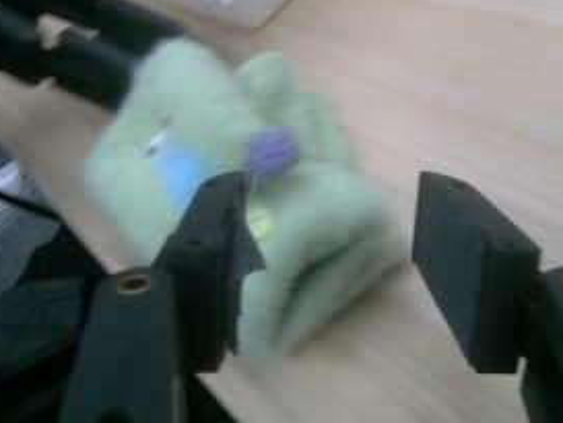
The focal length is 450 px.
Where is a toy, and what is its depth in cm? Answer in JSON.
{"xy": [205, 124], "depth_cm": 14.5}
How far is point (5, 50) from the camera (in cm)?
15.1
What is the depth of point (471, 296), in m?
0.076
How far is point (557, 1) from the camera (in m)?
0.187
